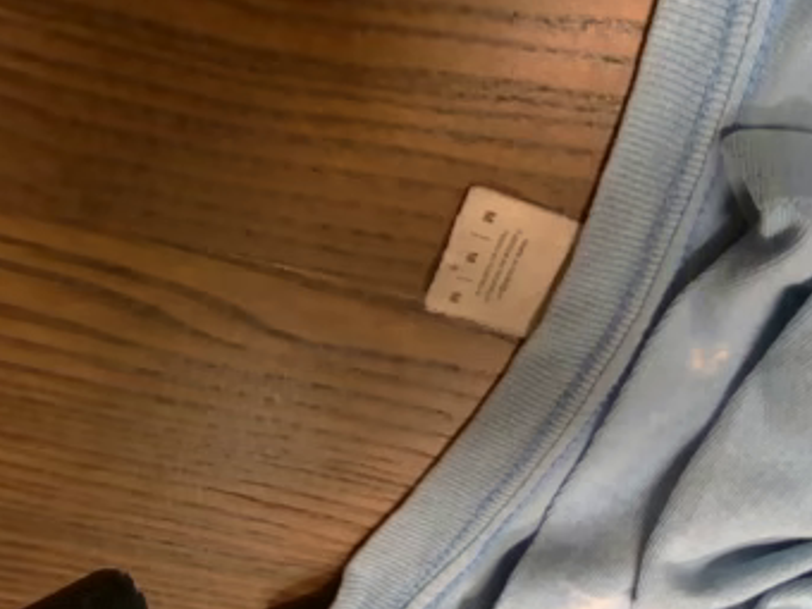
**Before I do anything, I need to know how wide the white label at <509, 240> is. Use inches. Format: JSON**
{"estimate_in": 0.9}

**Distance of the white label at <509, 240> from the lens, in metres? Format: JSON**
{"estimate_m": 0.151}

